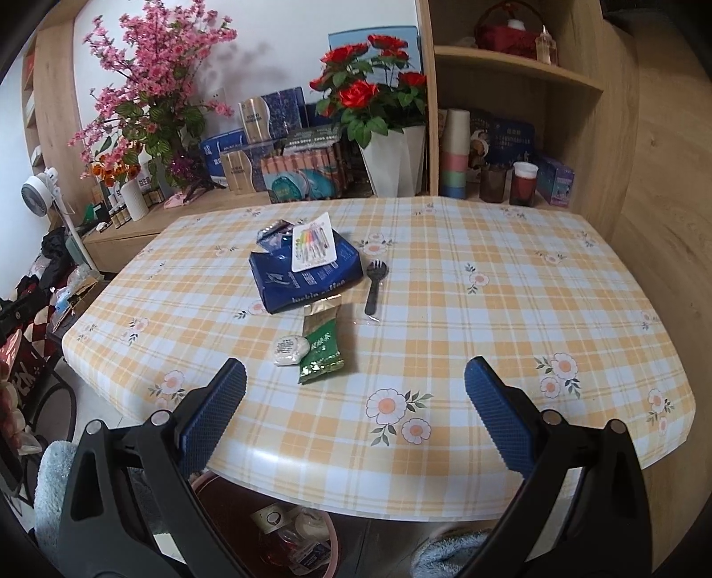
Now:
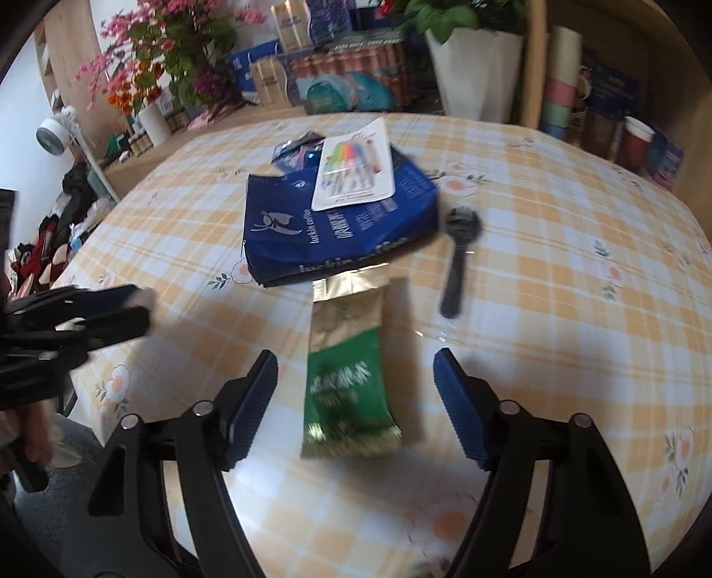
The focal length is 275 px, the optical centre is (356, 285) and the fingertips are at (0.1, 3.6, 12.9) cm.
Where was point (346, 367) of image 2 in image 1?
[320, 337]
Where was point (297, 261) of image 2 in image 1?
[291, 296]
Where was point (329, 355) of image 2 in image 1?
[313, 335]
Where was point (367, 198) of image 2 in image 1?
[322, 263]
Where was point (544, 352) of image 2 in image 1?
[424, 323]
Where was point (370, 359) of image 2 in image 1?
[330, 331]
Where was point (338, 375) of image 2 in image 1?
[317, 341]
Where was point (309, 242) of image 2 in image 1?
[295, 287]
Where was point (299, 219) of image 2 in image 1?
[286, 277]
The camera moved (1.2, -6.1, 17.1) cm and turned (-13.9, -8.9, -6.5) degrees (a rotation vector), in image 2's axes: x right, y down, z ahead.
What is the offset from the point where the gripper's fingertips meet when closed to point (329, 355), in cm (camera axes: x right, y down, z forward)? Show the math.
In image 1: (313, 335)
Lens distortion: small
With the camera's turn undone = (313, 335) rotated by (13.9, 8.9, 6.5) degrees = (355, 265)
Parallax in y = 265 - 355 = -90 px
Pixels from centre = 265 - 285 = -20 px
Depth = (focal length * move down - pixels from centre * move ahead) / parallax = (275 * (-6.1) - (-20) * 17.1) / (-90) = (-1677.5 - (-342)) / (-90) = -1335.5 / (-90) = 14.8 cm
Right of the camera = (x - centre x) * depth / focal length = (329 - 356) * 14.8 / 275 = -1.5 cm
Down from the camera = (y - centre y) * depth / focal length = (355 - 285) * 14.8 / 275 = 3.8 cm
From the fingertips = (right, down, depth) - fingertips = (-1.5, 3.8, 14.8) - (0.1, 3.6, 12.9) = (-1.6, 0.2, 1.9) cm
Between the fingers? no
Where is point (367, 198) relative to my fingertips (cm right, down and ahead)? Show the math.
In image 1: (322, 263)
Lens distortion: small
With the camera's turn undone = (322, 263) rotated by (13.9, 8.9, 6.5) degrees = (371, 192)
Parallax in y = 192 - 198 = -6 px, too small to triangulate
Depth by eye: about 21.0 cm
Right of the camera: about 0.9 cm
Down from the camera: about -6.8 cm
From the fingertips = (right, down, depth) - fingertips = (0.9, -6.8, 21.0) - (0.1, 3.6, 12.9) = (0.8, -10.4, 8.1) cm
Between the fingers? no
